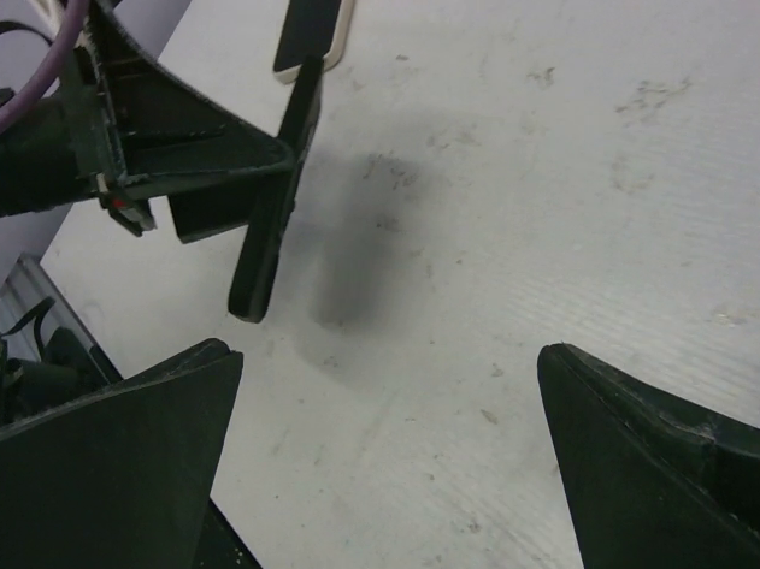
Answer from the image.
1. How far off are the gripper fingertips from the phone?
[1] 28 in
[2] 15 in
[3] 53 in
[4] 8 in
[2] 15 in
